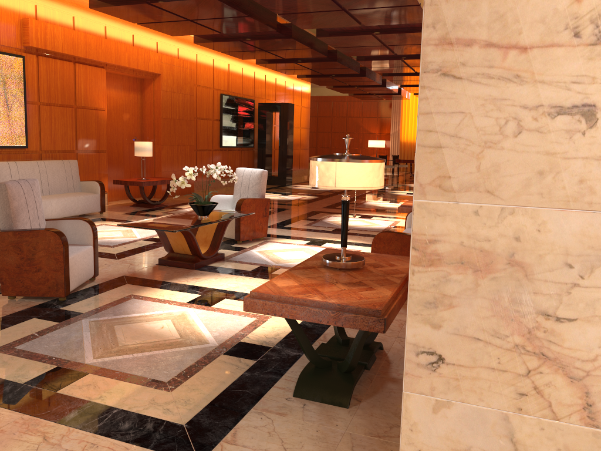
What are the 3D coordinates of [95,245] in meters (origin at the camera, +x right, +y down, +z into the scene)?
(-1.92, 0.38, 4.86)

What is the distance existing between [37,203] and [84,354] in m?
1.94

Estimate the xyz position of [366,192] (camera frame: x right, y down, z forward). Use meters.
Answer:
(1.82, -0.32, 14.35)

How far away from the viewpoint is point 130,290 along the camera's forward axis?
4635 millimetres

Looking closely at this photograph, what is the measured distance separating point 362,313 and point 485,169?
3.78 ft

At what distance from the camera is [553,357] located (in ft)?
4.74

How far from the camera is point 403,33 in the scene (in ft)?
29.8

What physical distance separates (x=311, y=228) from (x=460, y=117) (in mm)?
6821

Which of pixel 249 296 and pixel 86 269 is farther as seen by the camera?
pixel 86 269

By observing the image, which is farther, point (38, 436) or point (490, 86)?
point (38, 436)

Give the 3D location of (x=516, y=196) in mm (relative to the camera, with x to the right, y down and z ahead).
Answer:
(598, -23, 1437)

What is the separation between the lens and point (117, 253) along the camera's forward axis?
610cm

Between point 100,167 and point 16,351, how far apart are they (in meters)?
7.26

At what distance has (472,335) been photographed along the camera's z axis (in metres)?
1.52

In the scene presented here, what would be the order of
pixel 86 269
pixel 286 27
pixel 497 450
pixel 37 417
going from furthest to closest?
pixel 286 27, pixel 86 269, pixel 37 417, pixel 497 450

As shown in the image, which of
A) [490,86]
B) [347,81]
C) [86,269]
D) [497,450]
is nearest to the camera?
[490,86]

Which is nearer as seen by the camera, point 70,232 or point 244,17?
point 70,232

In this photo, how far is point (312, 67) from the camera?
13627mm

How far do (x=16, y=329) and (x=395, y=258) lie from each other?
2680mm

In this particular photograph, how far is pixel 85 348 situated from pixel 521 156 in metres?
2.97

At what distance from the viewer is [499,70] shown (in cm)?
142

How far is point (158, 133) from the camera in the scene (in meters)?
11.5

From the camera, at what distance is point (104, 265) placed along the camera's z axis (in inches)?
217
